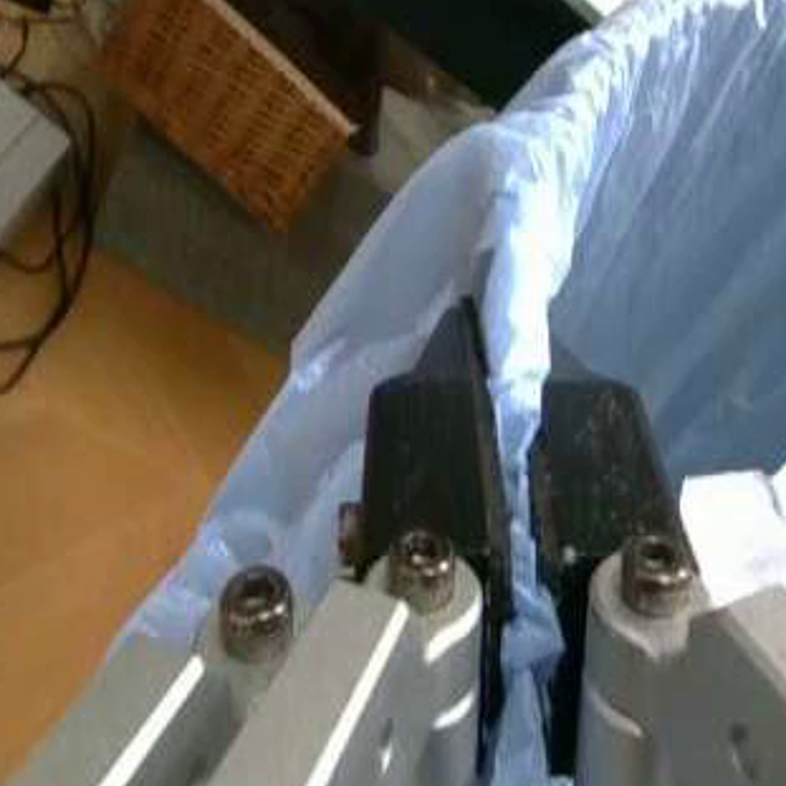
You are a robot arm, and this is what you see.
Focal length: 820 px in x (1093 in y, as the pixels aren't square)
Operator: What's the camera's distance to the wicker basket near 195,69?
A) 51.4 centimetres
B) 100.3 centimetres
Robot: B
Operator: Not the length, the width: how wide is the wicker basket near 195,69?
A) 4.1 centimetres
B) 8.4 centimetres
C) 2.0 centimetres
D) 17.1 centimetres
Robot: D
